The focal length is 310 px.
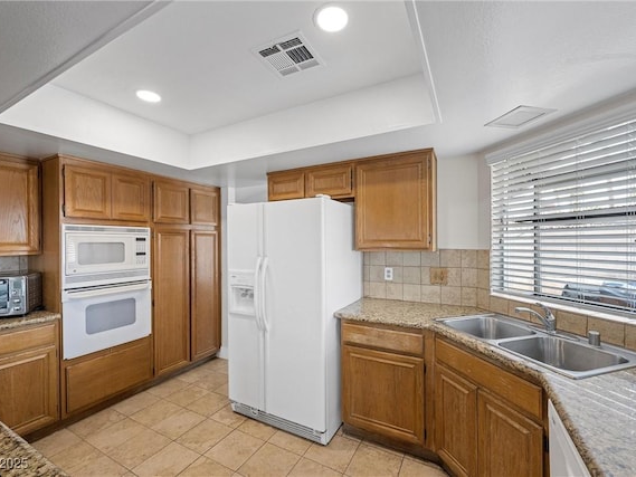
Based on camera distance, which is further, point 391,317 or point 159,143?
point 159,143

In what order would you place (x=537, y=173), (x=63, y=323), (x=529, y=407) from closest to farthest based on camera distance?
(x=529, y=407) → (x=537, y=173) → (x=63, y=323)

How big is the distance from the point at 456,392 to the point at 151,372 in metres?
2.72

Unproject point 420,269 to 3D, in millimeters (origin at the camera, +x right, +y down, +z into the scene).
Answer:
(871, 263, 2634)

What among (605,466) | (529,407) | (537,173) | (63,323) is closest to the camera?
(605,466)

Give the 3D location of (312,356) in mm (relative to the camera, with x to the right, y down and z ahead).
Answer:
(-37, 838, 2226)

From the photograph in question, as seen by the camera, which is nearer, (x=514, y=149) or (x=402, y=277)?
(x=514, y=149)

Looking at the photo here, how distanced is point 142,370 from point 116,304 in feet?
2.28

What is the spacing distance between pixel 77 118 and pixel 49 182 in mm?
749

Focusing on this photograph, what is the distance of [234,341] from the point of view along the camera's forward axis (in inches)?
102

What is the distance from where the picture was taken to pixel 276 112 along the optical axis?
236 cm

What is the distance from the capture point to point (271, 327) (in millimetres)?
2380

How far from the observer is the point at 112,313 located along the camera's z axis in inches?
107

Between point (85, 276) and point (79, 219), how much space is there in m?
0.46

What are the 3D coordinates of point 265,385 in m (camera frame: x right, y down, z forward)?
(-0.40, 1.14, 2.43)

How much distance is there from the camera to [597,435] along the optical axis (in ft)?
2.88

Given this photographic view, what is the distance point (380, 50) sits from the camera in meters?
1.60

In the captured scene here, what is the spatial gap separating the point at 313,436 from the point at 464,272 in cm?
167

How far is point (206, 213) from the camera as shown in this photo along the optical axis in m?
3.69

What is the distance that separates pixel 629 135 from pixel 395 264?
166cm

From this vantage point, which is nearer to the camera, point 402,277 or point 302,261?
point 302,261

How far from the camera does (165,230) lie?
3201 millimetres

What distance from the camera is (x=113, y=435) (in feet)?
7.79
